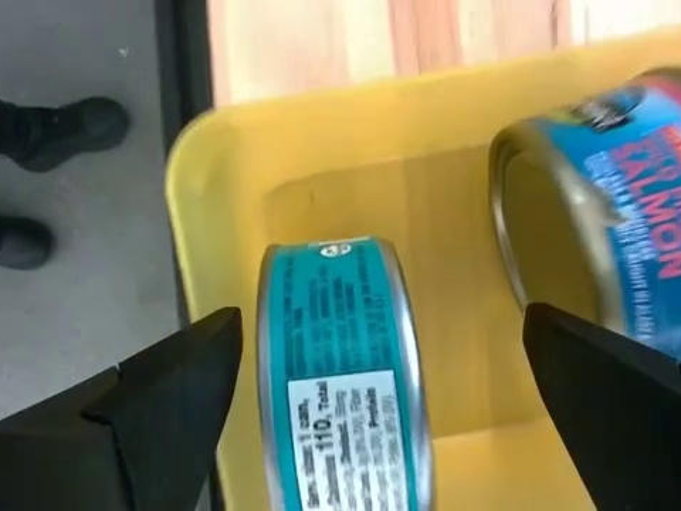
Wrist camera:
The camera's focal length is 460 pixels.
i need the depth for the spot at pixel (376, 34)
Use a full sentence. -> The camera's distance to the spot at pixel (376, 34) comes out to 17.2 cm.
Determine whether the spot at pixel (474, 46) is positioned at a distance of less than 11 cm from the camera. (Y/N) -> N
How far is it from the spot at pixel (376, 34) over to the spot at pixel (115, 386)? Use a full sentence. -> A straight line from the spot at pixel (376, 34) to the spot at pixel (115, 386) would be 15.3 cm long.
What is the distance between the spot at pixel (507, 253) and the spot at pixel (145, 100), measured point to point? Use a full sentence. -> The segment joining the spot at pixel (507, 253) and the spot at pixel (145, 100) has a length of 82.2 cm.
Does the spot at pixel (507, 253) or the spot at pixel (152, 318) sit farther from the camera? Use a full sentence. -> Seen from the camera, of the spot at pixel (507, 253) and the spot at pixel (152, 318) the further one is the spot at pixel (152, 318).
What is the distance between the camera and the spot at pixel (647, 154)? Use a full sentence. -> From where the picture was taken, the spot at pixel (647, 154) is about 10.0 cm away.
